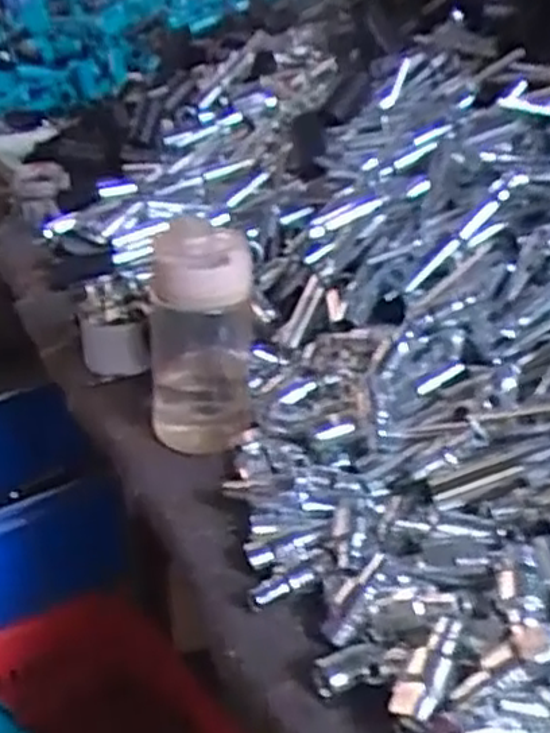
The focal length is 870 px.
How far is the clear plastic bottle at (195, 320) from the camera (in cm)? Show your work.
Endpoints: (201, 218), (201, 455)
Physical size ≈ 16.9 cm
Size in pixels = 455 - 218 = 237 px
Depth = focal length · physical size / size in pixels = 870 · 16.9 / 237 = 62.0 cm
